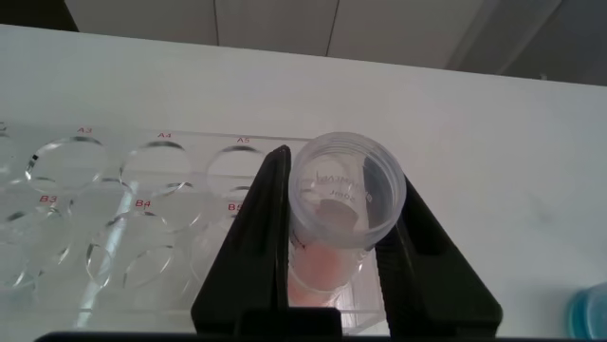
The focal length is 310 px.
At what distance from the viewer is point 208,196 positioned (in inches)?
7.95

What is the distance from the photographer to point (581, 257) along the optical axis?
20.7 centimetres

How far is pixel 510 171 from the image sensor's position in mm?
244

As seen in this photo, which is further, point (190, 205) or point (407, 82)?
point (407, 82)

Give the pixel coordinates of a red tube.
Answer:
[331,228]

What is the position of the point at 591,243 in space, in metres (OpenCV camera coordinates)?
(0.207, 0.052, 0.214)

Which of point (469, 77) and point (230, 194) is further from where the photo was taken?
point (469, 77)

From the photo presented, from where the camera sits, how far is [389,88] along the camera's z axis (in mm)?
285

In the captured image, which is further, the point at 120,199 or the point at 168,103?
the point at 168,103

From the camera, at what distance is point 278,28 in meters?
0.935

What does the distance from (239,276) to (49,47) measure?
31.6 centimetres

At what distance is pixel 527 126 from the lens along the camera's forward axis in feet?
0.908

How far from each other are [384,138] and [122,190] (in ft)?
0.640

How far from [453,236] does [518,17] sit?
0.872m

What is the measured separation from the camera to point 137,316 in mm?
157

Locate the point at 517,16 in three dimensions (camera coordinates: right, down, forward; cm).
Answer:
(57.0, -39.9, 78.9)

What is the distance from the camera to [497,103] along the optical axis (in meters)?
0.290

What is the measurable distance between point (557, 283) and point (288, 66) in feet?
0.853
